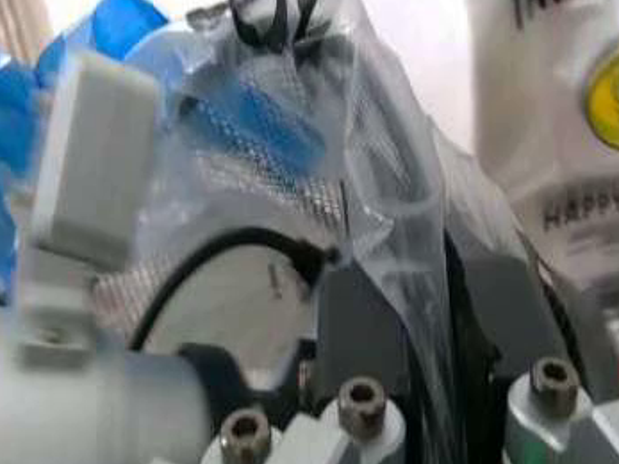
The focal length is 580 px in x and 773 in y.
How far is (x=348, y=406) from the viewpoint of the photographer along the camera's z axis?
3.38 inches

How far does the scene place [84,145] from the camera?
5.85 inches

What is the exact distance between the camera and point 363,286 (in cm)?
11.2

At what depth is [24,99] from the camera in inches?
8.48

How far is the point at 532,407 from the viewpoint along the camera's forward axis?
8.6cm

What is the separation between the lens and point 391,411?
0.090 m

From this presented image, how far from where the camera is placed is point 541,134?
453 mm

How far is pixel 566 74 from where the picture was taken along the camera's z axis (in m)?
0.435

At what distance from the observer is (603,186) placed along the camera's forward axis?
427mm
